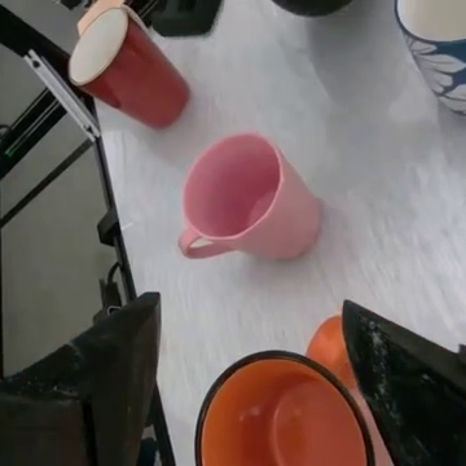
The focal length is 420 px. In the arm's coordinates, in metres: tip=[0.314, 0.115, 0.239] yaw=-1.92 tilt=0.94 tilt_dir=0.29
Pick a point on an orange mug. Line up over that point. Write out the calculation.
Orange mug: pixel (281, 414)
Where the gripper would land: (445, 354)
Gap right in the picture: about -0.118 m
Gap up in the picture: about -0.041 m
Picture right, in the arm's axes = (cos(yaw), sin(yaw)) = (cos(-1.92), sin(-1.92)) = (-0.342, -0.940)
Picture up, in the arm's axes = (-sin(yaw), cos(yaw)) = (0.940, -0.342)
Move = gap right * picture right + gap up * picture up = -0.118 * (-0.342, -0.940) + (-0.041) * (0.940, -0.342) = (0.002, 0.125) m
Goal = tip + move = (0.314, 0.115) + (0.002, 0.125) = (0.316, 0.240) m
Distance to move = sqrt(0.002^2 + 0.125^2) = 0.125 m
Already lined up (within 0.02 m)? 0.125 >= 0.02, so no
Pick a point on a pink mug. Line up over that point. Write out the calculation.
Pink mug: pixel (242, 199)
Where the gripper would land: (445, 354)
Gap right in the picture: about -0.135 m
Gap up in the picture: about 0.141 m
Picture right, in the arm's axes = (cos(yaw), sin(yaw)) = (cos(-1.92), sin(-1.92)) = (-0.342, -0.940)
Picture up, in the arm's axes = (-sin(yaw), cos(yaw)) = (0.940, -0.342)
Move = gap right * picture right + gap up * picture up = -0.135 * (-0.342, -0.940) + 0.141 * (0.940, -0.342) = (0.179, 0.079) m
Goal = tip + move = (0.314, 0.115) + (0.179, 0.079) = (0.493, 0.194) m
Distance to move = sqrt(0.179^2 + 0.079^2) = 0.196 m
Already lined up (within 0.02 m)? 0.196 >= 0.02, so no
